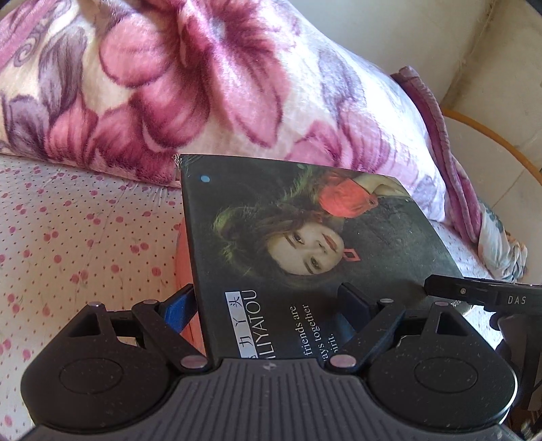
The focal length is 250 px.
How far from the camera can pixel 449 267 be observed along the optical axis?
19.9 cm

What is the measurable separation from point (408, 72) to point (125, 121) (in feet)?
2.407

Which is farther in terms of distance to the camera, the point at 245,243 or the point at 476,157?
the point at 476,157

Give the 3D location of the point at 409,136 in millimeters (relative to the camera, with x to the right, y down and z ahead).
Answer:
(337, -213, 514)

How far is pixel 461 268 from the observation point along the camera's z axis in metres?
0.617

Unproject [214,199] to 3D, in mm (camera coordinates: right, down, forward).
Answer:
(-35, -17, 163)

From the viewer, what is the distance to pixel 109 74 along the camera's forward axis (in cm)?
26.7

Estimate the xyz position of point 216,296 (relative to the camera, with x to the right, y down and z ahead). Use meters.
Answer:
(-0.027, 0.037, 0.128)

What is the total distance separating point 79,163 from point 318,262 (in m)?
0.410

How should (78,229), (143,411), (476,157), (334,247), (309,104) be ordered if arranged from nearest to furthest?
1. (143,411)
2. (334,247)
3. (78,229)
4. (309,104)
5. (476,157)

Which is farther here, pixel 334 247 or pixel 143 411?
pixel 334 247

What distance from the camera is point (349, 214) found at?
203 mm

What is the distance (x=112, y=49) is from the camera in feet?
0.818

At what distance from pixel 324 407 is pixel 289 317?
0.286 feet

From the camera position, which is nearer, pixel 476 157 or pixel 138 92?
pixel 138 92

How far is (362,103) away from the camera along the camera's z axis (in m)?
0.430

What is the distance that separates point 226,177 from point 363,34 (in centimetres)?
114.2

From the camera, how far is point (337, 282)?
154 mm

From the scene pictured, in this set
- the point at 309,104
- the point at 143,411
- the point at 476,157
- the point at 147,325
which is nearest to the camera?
the point at 143,411

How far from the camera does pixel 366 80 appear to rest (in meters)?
0.452

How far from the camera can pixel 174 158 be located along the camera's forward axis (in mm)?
369

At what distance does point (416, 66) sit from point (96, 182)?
1.492 meters

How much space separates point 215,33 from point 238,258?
0.345 m
